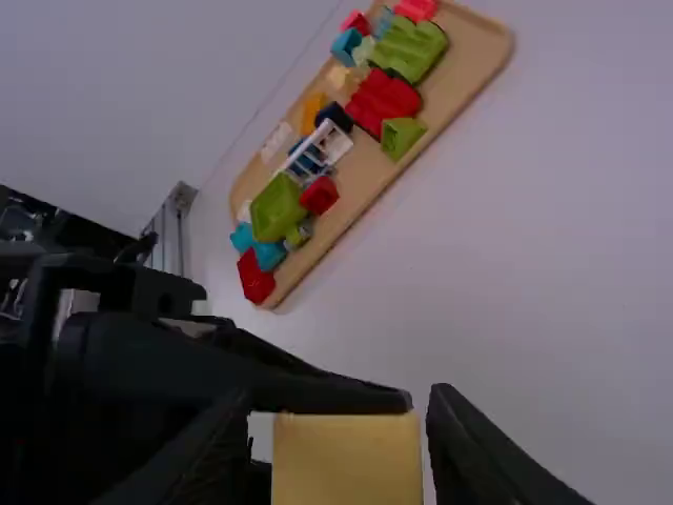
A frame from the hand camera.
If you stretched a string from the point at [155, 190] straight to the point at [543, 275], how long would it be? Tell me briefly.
Roughly 696mm.

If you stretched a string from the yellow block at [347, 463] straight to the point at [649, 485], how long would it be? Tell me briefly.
Roughly 194mm.

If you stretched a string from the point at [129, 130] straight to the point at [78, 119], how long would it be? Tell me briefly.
Roughly 74mm.

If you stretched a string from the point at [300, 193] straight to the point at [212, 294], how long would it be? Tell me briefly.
Roughly 225mm.

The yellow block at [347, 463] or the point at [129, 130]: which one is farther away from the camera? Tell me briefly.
The point at [129, 130] is further.

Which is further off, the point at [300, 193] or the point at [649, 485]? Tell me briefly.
The point at [300, 193] is the farther one.

